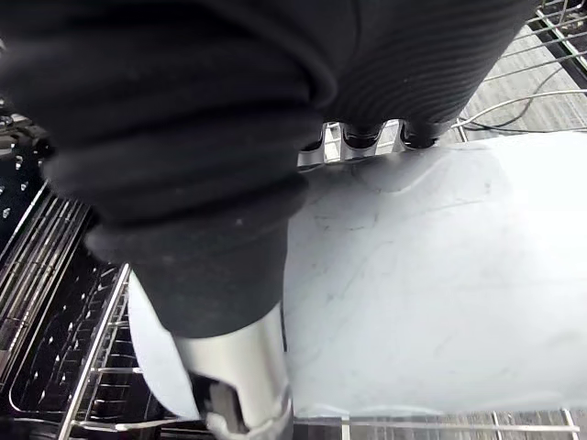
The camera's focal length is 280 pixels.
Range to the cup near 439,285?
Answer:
0.082 metres.
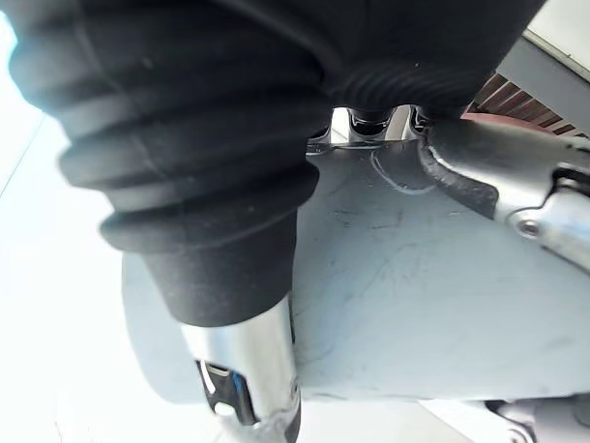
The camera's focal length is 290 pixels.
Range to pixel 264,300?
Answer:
0.067 metres.
